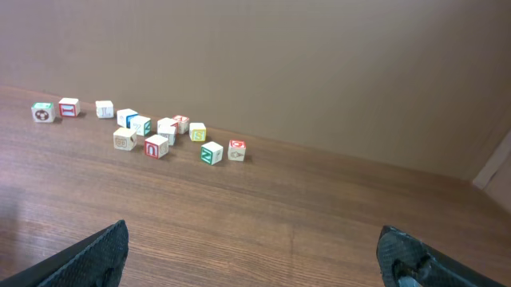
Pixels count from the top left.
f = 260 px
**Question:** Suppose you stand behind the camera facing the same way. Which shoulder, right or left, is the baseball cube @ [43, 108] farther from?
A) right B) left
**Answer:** A) right

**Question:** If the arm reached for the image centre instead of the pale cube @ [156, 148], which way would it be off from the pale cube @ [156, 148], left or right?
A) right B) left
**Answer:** A) right

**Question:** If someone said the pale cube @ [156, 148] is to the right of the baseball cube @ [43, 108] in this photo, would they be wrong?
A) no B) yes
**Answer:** A) no

